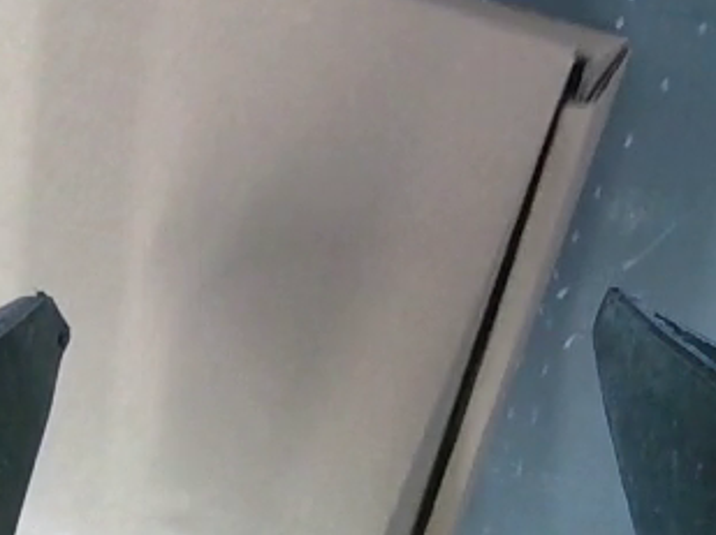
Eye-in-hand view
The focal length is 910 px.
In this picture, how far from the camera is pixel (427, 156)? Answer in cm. ~16.4 cm
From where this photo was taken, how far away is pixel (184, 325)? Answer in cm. ~17.9 cm
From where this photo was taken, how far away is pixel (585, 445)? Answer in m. ~0.251 m
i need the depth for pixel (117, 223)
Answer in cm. ~18.1 cm
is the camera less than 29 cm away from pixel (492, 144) yep
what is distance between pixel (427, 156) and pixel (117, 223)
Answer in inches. ~2.5 in
